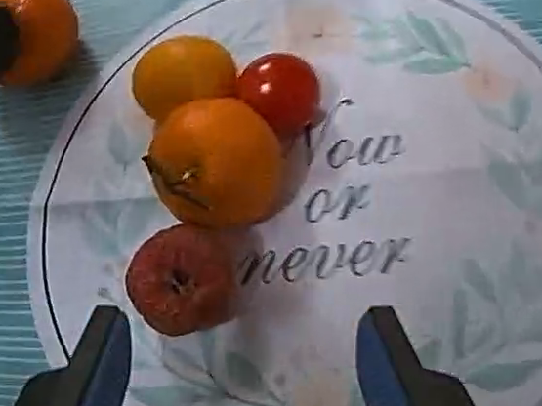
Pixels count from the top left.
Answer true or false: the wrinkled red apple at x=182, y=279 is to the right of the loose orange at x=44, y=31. true
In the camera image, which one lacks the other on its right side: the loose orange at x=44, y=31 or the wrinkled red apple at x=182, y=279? the wrinkled red apple
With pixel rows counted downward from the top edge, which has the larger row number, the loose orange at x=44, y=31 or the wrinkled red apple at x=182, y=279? the wrinkled red apple
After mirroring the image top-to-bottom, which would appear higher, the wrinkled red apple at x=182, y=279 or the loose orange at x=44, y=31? the wrinkled red apple
